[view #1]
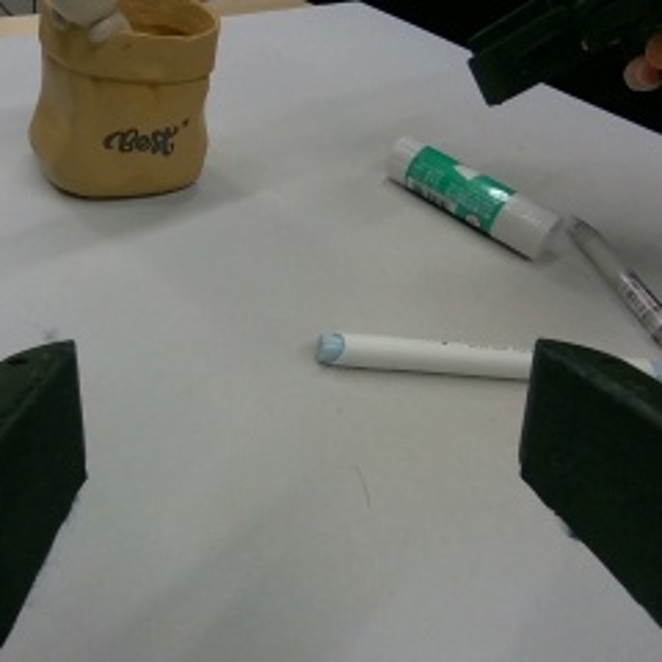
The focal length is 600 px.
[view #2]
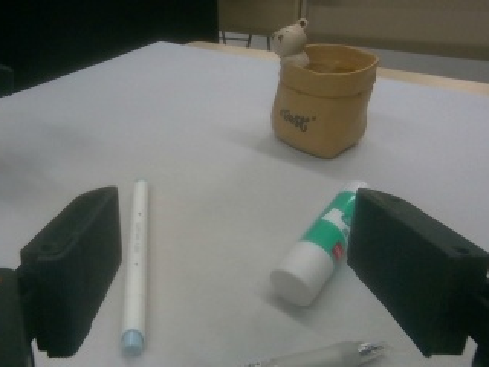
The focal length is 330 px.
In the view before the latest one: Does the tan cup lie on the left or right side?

left

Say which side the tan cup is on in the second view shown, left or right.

right

